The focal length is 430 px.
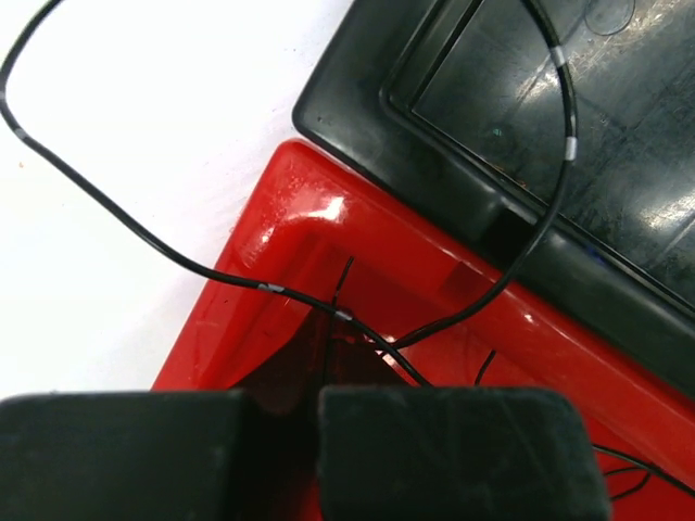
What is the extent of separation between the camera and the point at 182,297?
0.529 feet

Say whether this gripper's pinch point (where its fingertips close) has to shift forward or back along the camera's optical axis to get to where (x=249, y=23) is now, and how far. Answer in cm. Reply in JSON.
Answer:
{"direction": "back", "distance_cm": 2.3}

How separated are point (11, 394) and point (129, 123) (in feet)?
0.470

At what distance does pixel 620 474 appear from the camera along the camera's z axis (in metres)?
0.155

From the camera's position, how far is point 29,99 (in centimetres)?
14.5

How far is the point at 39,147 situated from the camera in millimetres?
148

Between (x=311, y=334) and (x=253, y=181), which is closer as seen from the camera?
(x=311, y=334)

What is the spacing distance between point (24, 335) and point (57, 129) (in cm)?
9.2

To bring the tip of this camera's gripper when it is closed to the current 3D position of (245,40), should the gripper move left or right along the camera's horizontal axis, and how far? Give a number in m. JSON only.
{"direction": "left", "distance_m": 0.026}

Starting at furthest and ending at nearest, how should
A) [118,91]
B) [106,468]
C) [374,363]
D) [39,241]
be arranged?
[39,241]
[118,91]
[374,363]
[106,468]

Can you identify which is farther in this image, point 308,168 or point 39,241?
point 39,241

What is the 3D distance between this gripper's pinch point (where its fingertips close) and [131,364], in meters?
0.092

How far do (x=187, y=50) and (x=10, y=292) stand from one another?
12.6 centimetres

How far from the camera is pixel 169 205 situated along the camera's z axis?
5.90 inches

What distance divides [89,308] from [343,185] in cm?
13.0

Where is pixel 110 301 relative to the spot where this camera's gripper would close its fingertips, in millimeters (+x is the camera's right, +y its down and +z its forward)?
(-89, -3, 18)

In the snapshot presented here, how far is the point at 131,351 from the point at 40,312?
0.042 m

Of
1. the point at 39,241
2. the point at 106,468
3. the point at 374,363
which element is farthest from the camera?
the point at 39,241

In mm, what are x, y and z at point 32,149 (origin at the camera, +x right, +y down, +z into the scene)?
(-114, -42, 150)

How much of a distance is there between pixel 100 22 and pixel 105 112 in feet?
0.089

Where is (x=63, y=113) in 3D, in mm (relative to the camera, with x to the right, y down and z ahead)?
(-99, -53, 145)

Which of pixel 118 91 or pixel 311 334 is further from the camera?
pixel 118 91

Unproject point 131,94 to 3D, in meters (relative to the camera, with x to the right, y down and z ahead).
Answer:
(-0.072, -0.057, 0.139)

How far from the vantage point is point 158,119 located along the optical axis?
141mm

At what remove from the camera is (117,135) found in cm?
14.4

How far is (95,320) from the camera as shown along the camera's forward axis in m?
0.171

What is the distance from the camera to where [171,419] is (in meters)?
0.032
